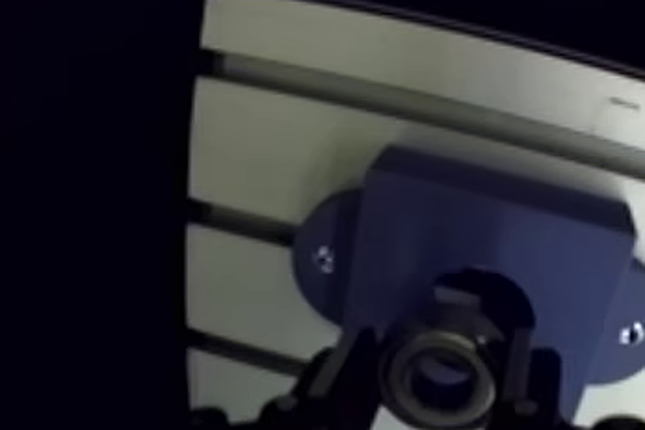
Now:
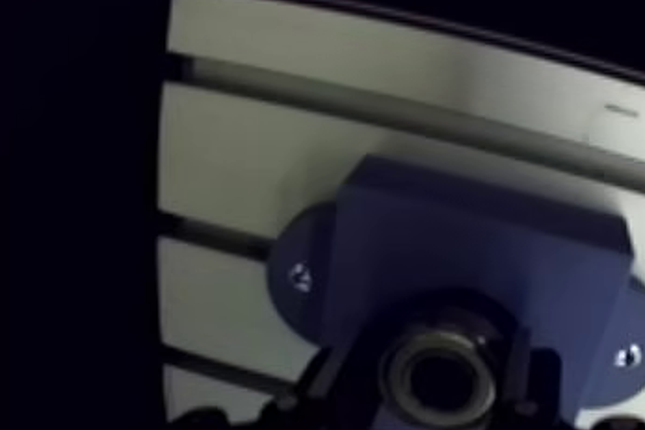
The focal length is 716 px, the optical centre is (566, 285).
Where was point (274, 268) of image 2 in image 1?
[299, 253]
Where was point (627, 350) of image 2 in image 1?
[630, 328]
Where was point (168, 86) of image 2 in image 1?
[200, 80]
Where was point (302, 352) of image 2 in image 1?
[325, 333]
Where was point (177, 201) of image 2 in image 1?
[206, 189]
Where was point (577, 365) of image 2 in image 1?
[581, 348]
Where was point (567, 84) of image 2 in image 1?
[575, 80]
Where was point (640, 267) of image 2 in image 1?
[642, 250]
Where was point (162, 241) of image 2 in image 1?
[191, 227]
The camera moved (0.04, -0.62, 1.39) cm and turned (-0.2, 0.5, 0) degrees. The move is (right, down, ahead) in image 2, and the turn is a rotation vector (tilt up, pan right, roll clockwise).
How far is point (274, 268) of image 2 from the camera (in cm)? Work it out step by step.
Same point in image 1: (299, 253)
Lens distortion: too large to triangulate
Estimated depth ≈ 19.2 cm
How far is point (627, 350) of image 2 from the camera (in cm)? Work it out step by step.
Same point in image 1: (630, 328)
Lens distortion: small
Corrected for the turn = (630, 328) rotated by (0.2, -0.5, 0) degrees = (624, 325)
Parallax in y = 325 - 350 = -25 px
Pixels from centre = 325 - 285 = 40 px
Depth = (focal length · move down - pixels from centre · move ahead) / parallax = (716 · (-0.62) - 40 · 1.39) / (-25) = (-443.92 - 55.6) / (-25) = -499.52 / (-25) = 20.0 cm
